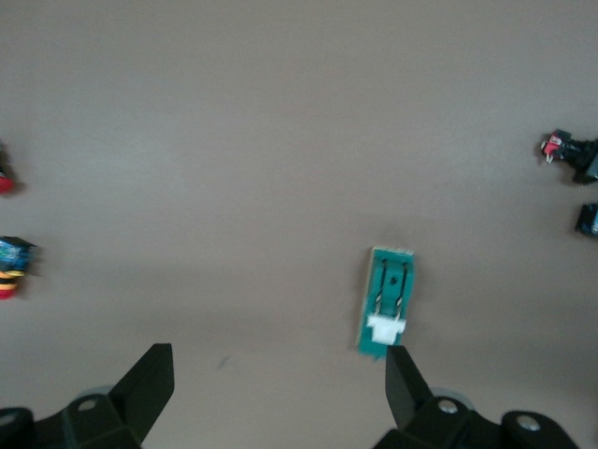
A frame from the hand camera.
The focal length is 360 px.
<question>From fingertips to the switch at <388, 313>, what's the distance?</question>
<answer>Approximately 25.0 centimeters</answer>
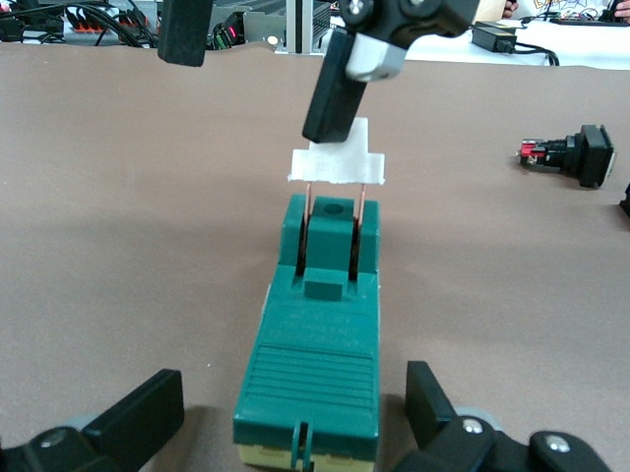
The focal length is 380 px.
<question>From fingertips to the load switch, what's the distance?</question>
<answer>Approximately 4.3 centimeters</answer>
